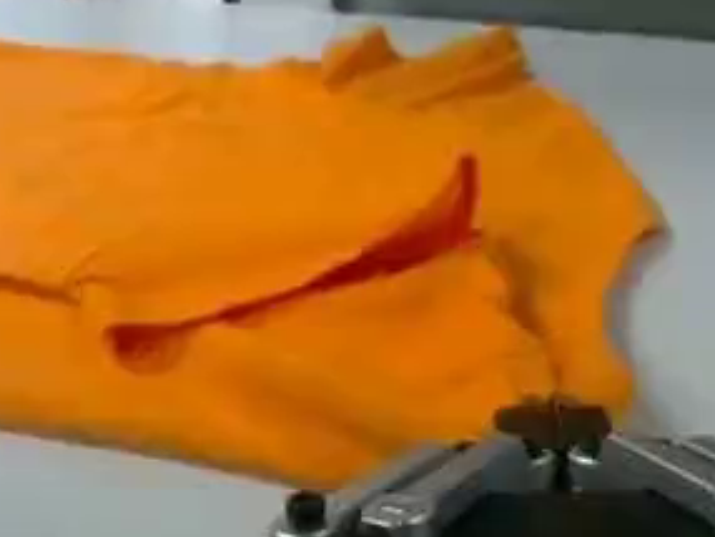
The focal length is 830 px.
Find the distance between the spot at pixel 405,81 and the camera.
20 in
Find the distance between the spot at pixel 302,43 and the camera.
23 in
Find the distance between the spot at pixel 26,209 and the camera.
16 in
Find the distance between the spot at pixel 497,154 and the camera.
17 in
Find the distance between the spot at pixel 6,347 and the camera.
13 in
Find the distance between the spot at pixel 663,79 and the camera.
20 in
